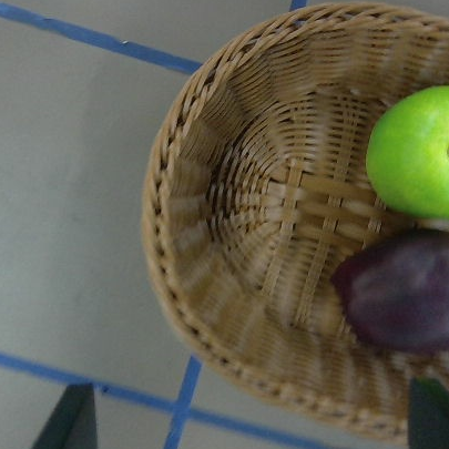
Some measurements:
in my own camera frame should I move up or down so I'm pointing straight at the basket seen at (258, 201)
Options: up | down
up
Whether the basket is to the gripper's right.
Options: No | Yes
Yes
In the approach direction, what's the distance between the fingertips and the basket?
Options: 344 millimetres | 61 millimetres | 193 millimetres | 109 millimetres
193 millimetres
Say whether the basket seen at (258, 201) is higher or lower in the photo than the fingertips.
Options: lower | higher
higher
